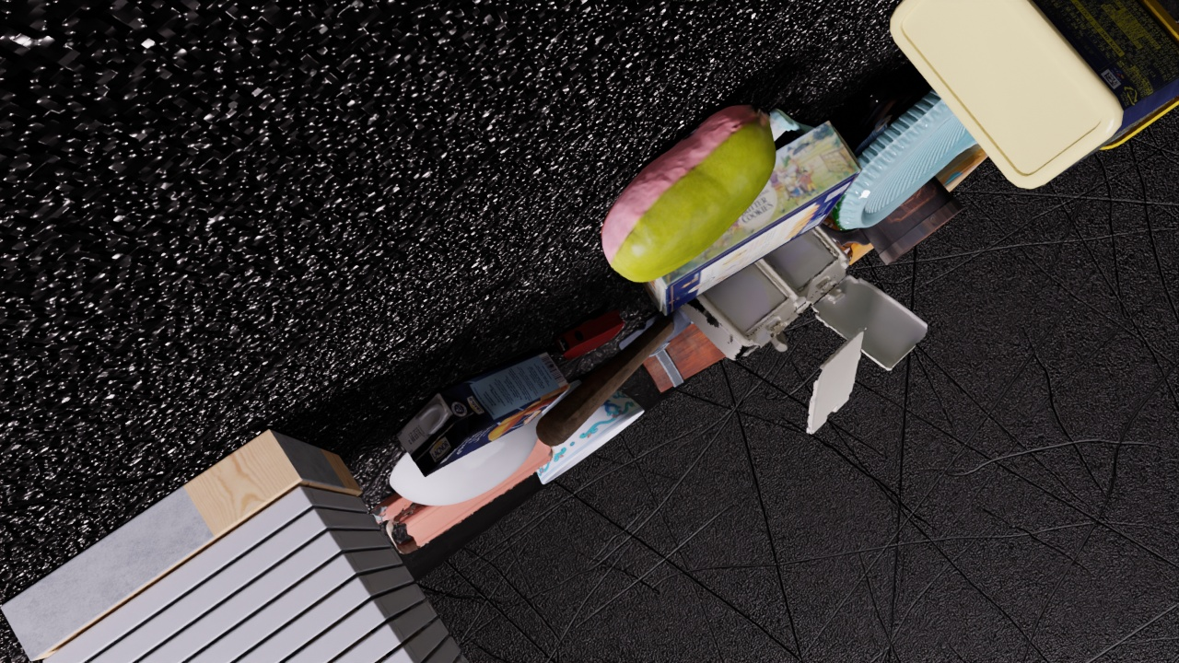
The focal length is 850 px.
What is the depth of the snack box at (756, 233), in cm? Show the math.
Opposite edges: (838, 133), (663, 313)
Real span ~ 17.6 cm
Span in the image = sqrt((838 - 663)**2 + (313 - 133)**2) = 251 px
Depth = focal length * real span / span in the image = 850 * 17.6 / 251 = 59.6 cm
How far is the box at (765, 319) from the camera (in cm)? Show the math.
Opposite edges: (722, 280), (845, 403)
Real span ~ 14.1 cm
Span in the image = sqrt((845 - 722)**2 + (403 - 280)**2) = 174 px
Depth = focal length * real span / span in the image = 850 * 14.1 / 174 = 68.9 cm
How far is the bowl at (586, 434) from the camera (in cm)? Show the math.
Opposite edges: (539, 480), (634, 399)
Real span ~ 14.4 cm
Span in the image = sqrt((634 - 539)**2 + (480 - 399)**2) = 125 px
Depth = focal length * real span / span in the image = 850 * 14.4 / 125 = 97.9 cm
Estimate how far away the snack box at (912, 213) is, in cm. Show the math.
Opposite edges: (828, 234), (987, 155)
Real span ~ 18.6 cm
Span in the image = sqrt((987 - 828)**2 + (234 - 155)**2) = 178 px
Depth = focal length * real span / span in the image = 850 * 18.6 / 178 = 88.8 cm
